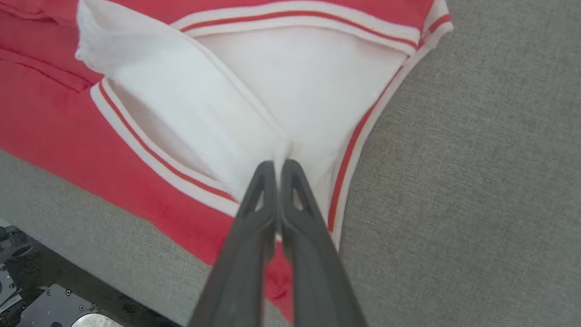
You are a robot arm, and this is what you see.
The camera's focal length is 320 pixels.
Could you tell me how far apart the spot at x=187, y=73 and pixel x=444, y=37 really are (centimeters)? Number only.
13.1
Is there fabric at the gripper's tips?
Yes, white fabric.
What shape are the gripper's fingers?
They are long and narrow, tapering towards the tips.
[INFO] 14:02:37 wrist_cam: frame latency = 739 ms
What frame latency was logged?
The logged frame latency was 739 ms.
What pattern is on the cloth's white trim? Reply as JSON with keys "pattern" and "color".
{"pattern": "stripe", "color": "red"}
